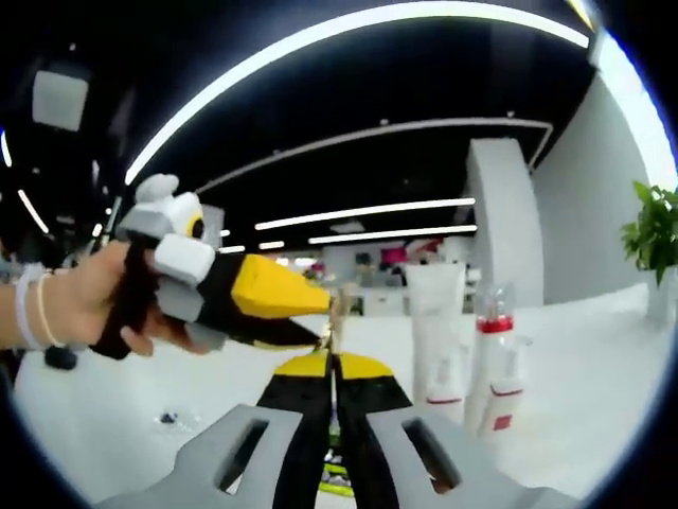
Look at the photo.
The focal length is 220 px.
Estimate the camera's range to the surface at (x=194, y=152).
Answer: It's about 2.70 m away.
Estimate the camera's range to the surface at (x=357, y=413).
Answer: It's about 0.06 m away.
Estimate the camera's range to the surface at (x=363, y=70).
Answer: It's about 1.64 m away.
